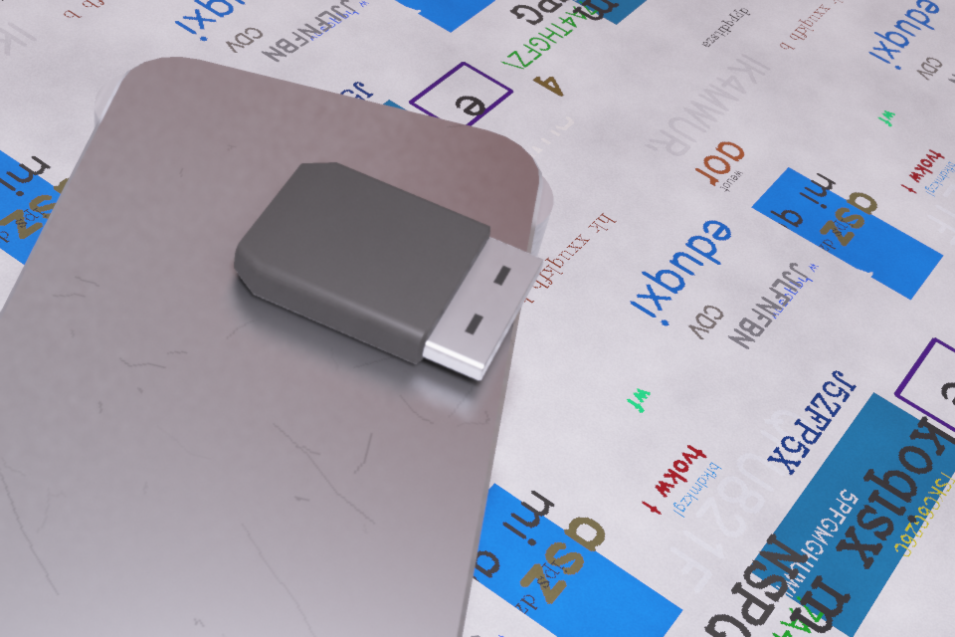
- sensor-to-plug at column 386, row 268 distance (millimetres): 299
- farthest of the spot at pixel column 26, row 513 and the spot at pixel column 886, row 549: spot at pixel column 886, row 549
- range to the spot at pixel column 17, row 49 (millimetres): 590
- distance between the spot at pixel column 26, row 513 and the plug at column 386, row 268 (millimetres): 82
- camera range to the spot at pixel column 105, row 615 (millimetres): 247
- lens-to-spot at pixel column 364, row 143 distance (millimetres): 336
